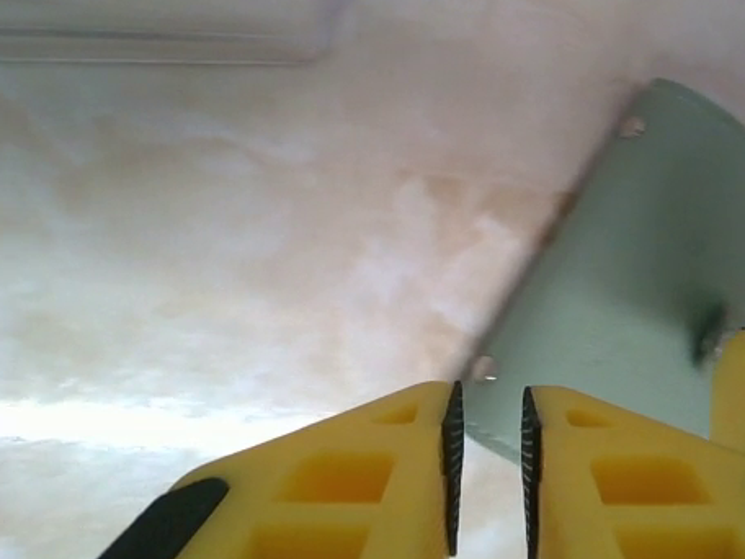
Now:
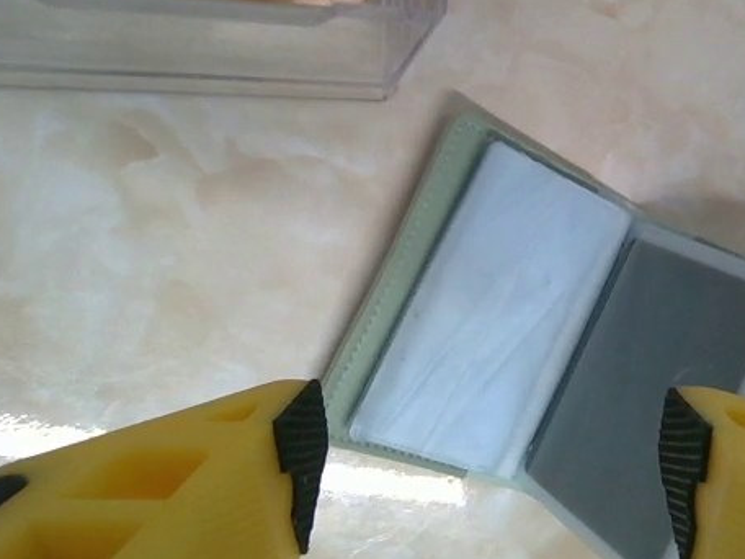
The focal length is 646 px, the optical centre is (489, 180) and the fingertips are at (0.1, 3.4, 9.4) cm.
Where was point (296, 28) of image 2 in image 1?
out of view
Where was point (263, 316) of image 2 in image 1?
[170, 352]
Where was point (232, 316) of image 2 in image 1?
[126, 356]
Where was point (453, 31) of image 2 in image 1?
out of view
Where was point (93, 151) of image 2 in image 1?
out of view
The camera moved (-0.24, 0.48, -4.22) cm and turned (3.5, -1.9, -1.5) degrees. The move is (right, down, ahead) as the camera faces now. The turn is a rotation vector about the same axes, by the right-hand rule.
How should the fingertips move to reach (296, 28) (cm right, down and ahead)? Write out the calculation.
In image 1: out of view, so can't triangulate
Depth ≈ 17.2 cm
Right of the camera = (x − centre x) × depth ÷ focal length = (296 − 489) × 17.2 ÷ 646 = -5.1 cm
Down from the camera = (y − centre y) × depth ÷ focal length = (28 − 180) × 17.2 ÷ 646 = -4.0 cm
Offset = (right, down, depth) − fingertips = (-5.1, -4.0, 17.2) − (0.1, 3.4, 9.4) = (-5.2, -7.4, 7.8) cm
Is that point where the fingertips would close? no
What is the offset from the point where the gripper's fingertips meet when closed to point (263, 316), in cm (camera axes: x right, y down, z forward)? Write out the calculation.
In image 1: (170, 352)
Lens distortion: small
Without the rotation = (170, 352) rotated by (-3.5, 1.9, 1.5) degrees = (186, 384)
Shift in x = 186 − 263 = -77 px
Pixels from centre = 186 − 489 = -303 px
Depth = (focal length × move right − pixels from centre × move ahead) ÷ shift = (646 × (-0.24) − (-303) × (-4.22)) ÷ (-77) = (-155.04 − 1278.66) ÷ (-77) = -1433.7 ÷ (-77) = 18.6 cm
Right of the camera = (x − centre x) × depth ÷ focal length = (263 − 489) × 18.6 ÷ 646 = -6.5 cm
Down from the camera = (y − centre y) × depth ÷ focal length = (316 − 180) × 18.6 ÷ 646 = 3.9 cm
Offset = (right, down, depth) − fingertips = (-6.5, 3.9, 18.6) − (0.1, 3.4, 9.4) = (-6.6, 0.5, 9.2) cm
Is that point where the fingertips would close? no
